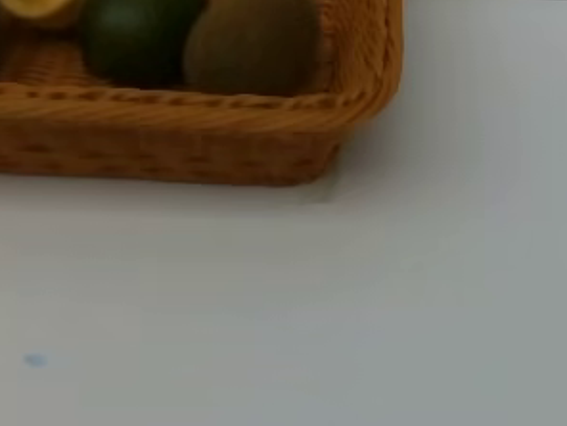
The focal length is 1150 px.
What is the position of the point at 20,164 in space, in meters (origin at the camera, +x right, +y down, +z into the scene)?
(-0.121, -0.022, 0.552)

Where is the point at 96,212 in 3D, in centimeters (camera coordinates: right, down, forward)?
(-8.6, 0.0, 54.6)

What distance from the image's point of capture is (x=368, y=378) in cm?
46.9

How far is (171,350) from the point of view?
48.5 centimetres

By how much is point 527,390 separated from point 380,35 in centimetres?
17.8

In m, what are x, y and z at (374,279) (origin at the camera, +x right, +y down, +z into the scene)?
(0.040, 0.029, 0.509)

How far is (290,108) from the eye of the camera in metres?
0.499

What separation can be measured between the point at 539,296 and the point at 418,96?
14.8 centimetres

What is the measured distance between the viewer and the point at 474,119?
58.6cm

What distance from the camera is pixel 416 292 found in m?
0.502

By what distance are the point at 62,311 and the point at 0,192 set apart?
83 mm

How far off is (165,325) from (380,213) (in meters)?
0.115

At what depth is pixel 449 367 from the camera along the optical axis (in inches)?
18.57

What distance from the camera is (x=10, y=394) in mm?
471

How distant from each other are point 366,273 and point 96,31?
17.7 centimetres

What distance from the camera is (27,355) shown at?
485 millimetres

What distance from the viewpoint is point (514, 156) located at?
0.564 metres

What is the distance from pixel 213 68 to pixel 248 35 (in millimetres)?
22
